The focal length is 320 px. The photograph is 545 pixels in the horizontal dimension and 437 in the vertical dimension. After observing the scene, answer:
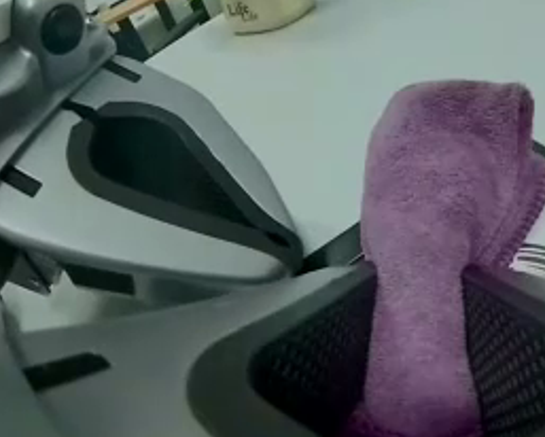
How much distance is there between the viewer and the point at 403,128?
113 millimetres

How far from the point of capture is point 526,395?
6.3 cm

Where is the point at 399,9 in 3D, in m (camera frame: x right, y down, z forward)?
(0.123, -0.224, 0.279)

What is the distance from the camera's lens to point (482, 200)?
0.097 m

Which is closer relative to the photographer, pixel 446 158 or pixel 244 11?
pixel 446 158

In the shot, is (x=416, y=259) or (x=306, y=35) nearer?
(x=416, y=259)

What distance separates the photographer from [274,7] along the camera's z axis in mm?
360

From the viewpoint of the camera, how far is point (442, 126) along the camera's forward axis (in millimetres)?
106

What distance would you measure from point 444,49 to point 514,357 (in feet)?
0.741

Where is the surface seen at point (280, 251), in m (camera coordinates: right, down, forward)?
(0.003, 0.011, 0.120)

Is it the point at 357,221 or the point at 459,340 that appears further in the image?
the point at 357,221

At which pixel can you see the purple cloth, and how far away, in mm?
(448, 198), 99 mm

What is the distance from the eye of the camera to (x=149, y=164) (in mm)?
142

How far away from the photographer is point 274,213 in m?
0.126

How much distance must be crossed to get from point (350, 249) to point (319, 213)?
3.6 centimetres

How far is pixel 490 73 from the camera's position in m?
0.161

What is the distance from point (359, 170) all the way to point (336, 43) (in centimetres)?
18.4

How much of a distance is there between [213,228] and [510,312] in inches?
3.70
